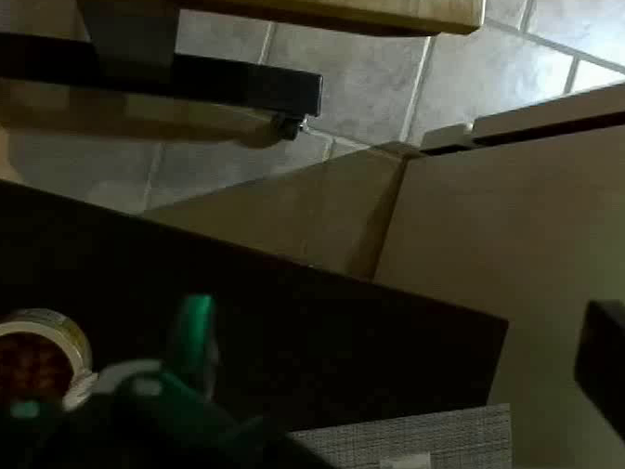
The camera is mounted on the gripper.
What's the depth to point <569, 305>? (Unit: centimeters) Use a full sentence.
The distance between the lens and point <569, 305> is 81.2cm.
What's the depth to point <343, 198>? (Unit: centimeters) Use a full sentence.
The distance between the lens and point <343, 198> is 142.3cm.
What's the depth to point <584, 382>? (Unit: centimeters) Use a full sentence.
The distance between the lens and point <584, 382> is 16.2cm.
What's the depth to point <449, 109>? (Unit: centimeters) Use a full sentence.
The distance between the lens and point <449, 109> is 147.0cm.
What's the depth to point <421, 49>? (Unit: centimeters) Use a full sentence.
The distance between the lens and point <421, 49> is 144.4cm.
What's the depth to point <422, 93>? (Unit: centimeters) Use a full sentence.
The distance between the lens and point <422, 93> is 145.5cm.
